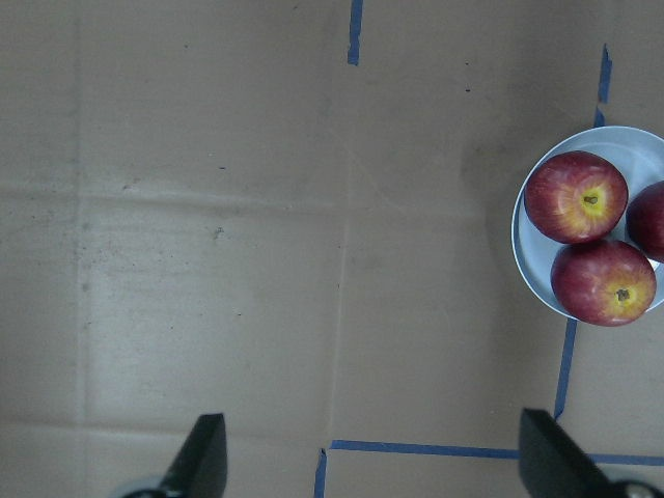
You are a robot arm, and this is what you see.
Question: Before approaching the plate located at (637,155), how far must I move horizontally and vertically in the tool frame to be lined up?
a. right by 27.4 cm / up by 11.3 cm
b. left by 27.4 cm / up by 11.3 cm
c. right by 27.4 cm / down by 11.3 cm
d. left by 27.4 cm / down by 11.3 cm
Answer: a

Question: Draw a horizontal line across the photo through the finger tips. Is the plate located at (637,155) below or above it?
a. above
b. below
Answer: a

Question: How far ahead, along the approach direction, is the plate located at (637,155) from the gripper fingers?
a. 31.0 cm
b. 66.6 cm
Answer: a

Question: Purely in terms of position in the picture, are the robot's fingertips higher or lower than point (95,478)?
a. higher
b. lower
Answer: a

